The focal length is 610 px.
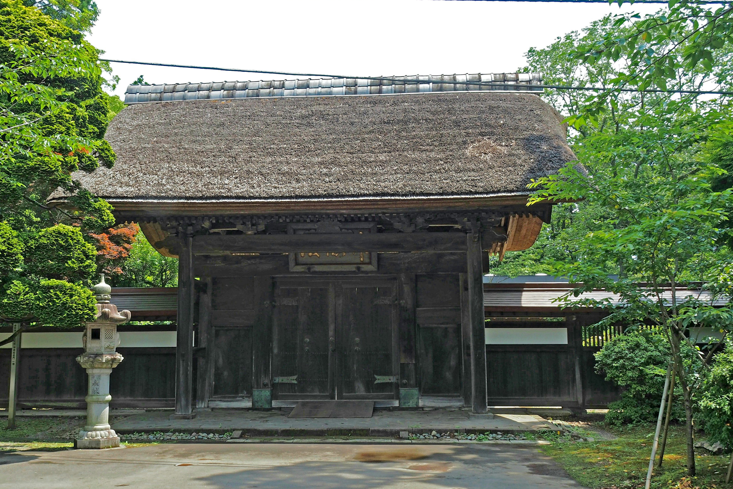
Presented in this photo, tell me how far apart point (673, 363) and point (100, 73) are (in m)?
7.87

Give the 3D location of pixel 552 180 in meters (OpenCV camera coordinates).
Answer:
(2.24, -0.76, 7.35)

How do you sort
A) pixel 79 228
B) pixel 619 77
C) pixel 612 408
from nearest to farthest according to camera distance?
pixel 619 77 < pixel 79 228 < pixel 612 408

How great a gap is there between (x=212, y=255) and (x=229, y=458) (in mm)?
4661

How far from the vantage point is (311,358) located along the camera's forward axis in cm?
1144

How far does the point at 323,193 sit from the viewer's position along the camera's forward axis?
977 cm

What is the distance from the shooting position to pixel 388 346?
11367 mm

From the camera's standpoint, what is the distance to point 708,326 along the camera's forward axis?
601cm

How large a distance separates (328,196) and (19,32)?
4793 mm

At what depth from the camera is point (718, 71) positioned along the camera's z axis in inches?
862

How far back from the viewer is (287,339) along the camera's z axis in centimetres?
1150

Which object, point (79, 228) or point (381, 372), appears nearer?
point (79, 228)

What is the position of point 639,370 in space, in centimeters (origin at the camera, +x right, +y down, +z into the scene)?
(438, 202, 974)

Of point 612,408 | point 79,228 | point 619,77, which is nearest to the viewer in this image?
point 619,77

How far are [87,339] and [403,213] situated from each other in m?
5.19

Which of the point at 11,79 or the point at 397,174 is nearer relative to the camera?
the point at 11,79

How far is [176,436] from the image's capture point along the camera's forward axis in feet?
30.4

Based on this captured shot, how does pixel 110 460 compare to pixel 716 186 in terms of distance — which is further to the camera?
pixel 716 186

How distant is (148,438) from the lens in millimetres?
9145

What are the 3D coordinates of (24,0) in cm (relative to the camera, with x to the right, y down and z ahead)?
(-486, -346, 861)

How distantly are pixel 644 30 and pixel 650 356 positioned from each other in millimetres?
6247

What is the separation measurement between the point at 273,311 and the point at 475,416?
4214mm

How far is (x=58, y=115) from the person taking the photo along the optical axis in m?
7.76
